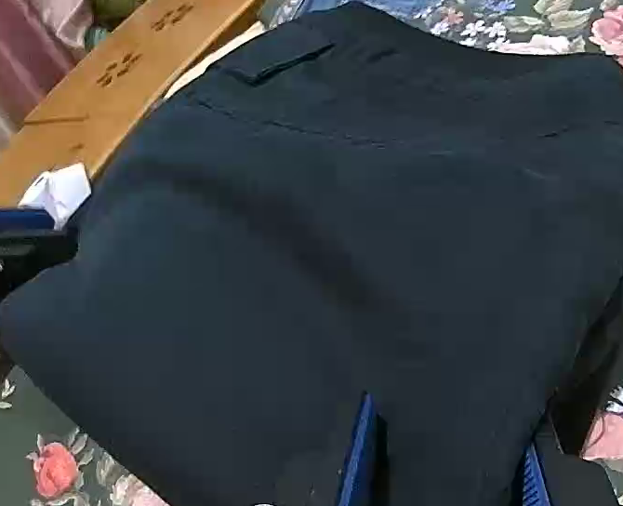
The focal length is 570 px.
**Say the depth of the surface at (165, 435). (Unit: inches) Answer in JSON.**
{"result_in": 5.6}

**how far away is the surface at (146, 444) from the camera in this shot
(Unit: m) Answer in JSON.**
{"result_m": 0.141}

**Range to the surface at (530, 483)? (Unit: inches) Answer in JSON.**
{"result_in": 3.4}

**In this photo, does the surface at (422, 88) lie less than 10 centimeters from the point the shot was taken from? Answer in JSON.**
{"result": false}

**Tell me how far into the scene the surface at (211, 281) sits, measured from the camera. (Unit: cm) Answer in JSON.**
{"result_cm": 17.2}

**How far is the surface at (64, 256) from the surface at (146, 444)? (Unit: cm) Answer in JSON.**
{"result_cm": 12.7}

